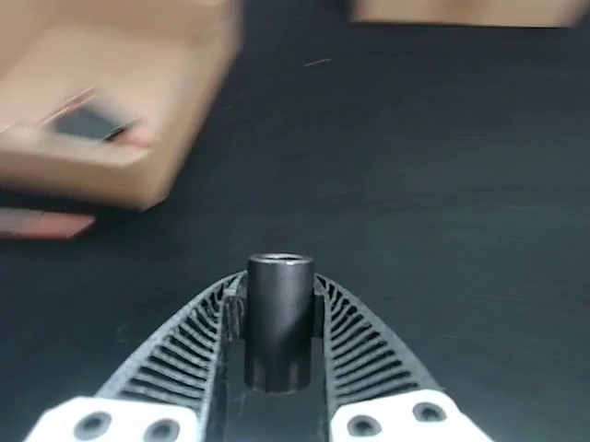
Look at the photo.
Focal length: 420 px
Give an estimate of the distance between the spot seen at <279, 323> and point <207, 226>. 5.9 inches.
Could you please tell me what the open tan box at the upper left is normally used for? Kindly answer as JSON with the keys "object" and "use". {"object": "open tan box", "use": "holding, storing or carrying items"}
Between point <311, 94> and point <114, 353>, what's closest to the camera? Point <114, 353>.
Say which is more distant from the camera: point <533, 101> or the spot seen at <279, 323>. Point <533, 101>.
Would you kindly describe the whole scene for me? A gripper with ribbed fingers holds a dark, shiny cylinder upright over a black surface. A blurry open tan box with a few items inside is at the upper left, with a reddish object beside it. Part of another tan object shows along the top edge.
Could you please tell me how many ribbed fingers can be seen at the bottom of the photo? Two fingers
